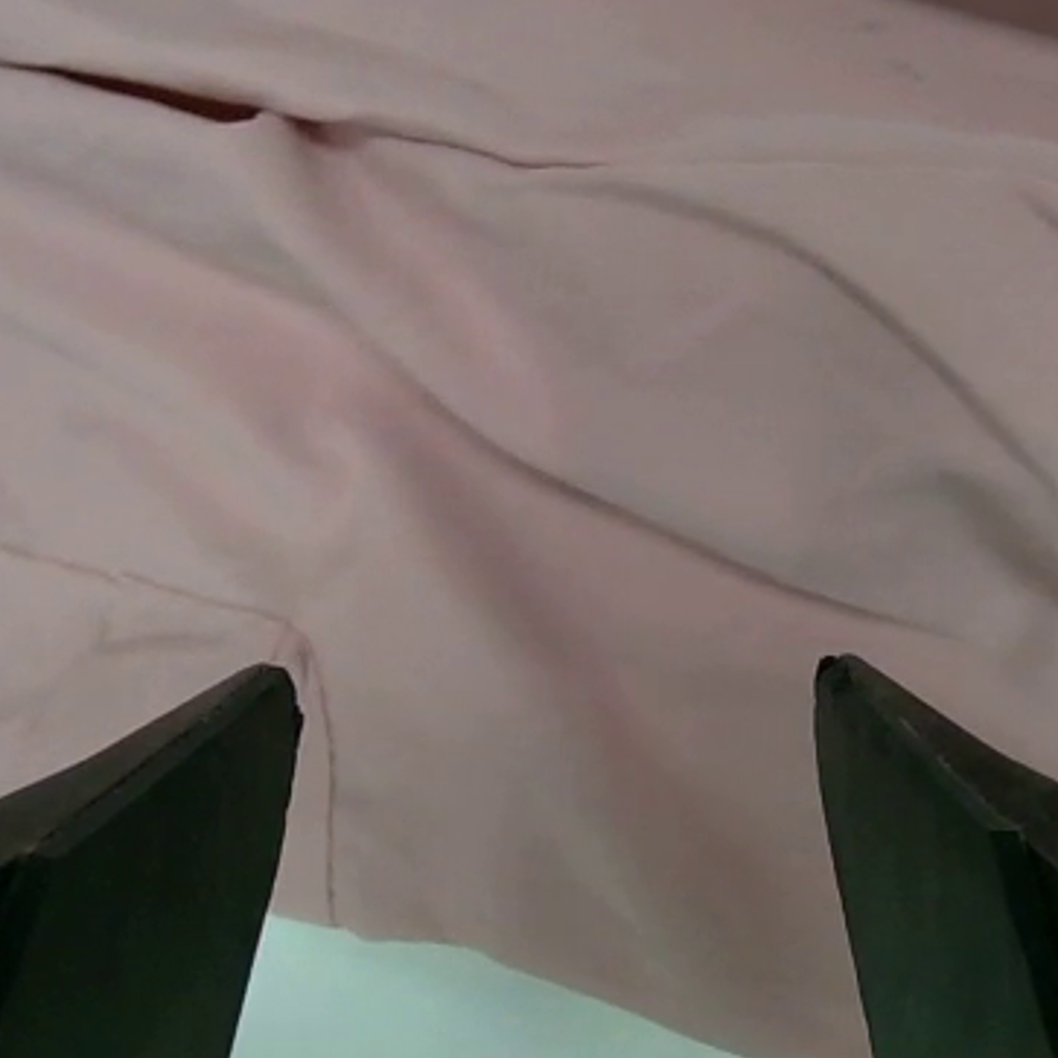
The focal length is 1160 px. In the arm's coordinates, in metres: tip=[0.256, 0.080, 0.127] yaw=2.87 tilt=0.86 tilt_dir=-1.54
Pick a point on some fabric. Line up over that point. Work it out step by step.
Fabric: at (546, 287)
Going straight down, the gripper lands at: (728, 597)
Offset right in the picture ≈ -0.038 m
Offset up in the picture ≈ 0.066 m
Picture right, in the arm's axes = (cos(yaw), sin(yaw)) = (cos(2.87), sin(2.87)) = (-0.963, 0.268)
Picture up, in the arm's axes = (-sin(yaw), cos(yaw)) = (-0.268, -0.963)
Move = offset right × picture right + offset up × picture up = -0.038 × (-0.963, 0.268) + 0.066 × (-0.268, -0.963) = (0.019, -0.074) m
Goal = tip + move = (0.256, 0.080) + (0.019, -0.074) = (0.275, 0.006) m
Length of the move = √(0.019² + (-0.074)²) = 0.076 m
Lined up before the move (within 0.02 m)? 0.076 ≥ 0.02, so no
